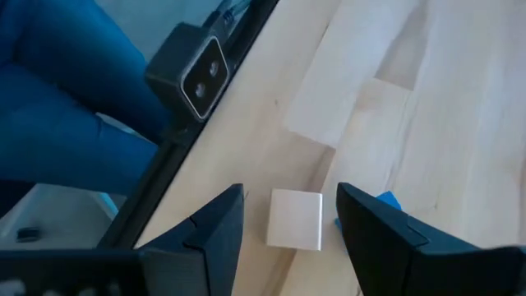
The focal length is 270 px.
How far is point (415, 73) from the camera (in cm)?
21.1
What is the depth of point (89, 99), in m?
0.48
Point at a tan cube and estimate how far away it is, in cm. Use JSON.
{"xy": [297, 219], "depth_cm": 14.5}
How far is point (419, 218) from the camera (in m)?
0.17
